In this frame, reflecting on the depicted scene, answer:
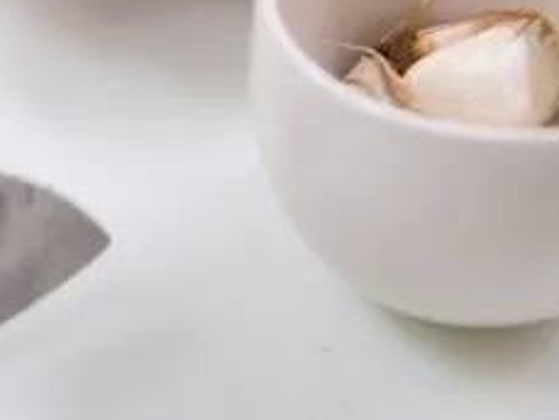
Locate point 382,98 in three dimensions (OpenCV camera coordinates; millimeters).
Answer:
(25, -28, 473)

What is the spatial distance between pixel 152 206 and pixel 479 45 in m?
0.11

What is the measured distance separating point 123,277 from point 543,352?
0.11 metres

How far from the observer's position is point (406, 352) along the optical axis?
505 mm

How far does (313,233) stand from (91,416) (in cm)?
7

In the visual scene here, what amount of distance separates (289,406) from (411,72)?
0.09 metres

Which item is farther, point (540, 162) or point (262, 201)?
point (262, 201)

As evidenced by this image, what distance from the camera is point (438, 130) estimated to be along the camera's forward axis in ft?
1.42

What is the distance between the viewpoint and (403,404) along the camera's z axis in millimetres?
492

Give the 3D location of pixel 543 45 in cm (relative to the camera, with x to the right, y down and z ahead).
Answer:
(7, -4, 50)

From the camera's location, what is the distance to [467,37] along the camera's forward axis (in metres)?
0.50

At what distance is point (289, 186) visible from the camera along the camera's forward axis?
471 mm

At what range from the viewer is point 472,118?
48 centimetres

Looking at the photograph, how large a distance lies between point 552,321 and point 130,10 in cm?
18

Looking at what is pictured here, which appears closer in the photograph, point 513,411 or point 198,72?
point 513,411

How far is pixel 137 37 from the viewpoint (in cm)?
60

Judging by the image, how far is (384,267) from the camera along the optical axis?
0.47m

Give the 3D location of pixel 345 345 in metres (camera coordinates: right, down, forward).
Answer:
(0.02, 0.04, 0.51)

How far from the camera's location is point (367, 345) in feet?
1.66
